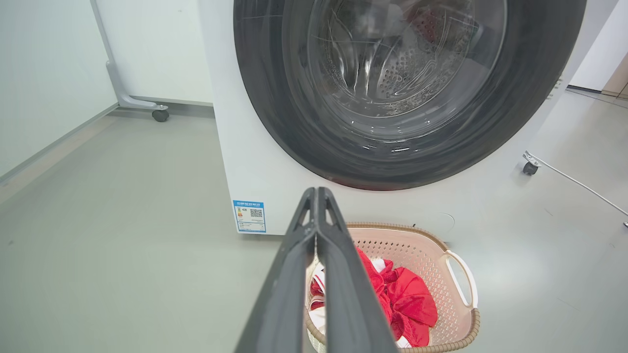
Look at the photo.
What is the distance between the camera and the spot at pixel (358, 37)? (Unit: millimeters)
The depth is 369 mm.
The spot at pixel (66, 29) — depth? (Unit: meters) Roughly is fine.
Roughly 0.68 m.
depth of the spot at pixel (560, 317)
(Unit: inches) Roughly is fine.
Somewhere near 22 in.
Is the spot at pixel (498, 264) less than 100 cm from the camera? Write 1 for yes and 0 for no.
1
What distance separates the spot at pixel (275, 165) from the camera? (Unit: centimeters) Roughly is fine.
47 cm, roughly.
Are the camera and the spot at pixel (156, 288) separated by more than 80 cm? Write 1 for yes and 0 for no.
0
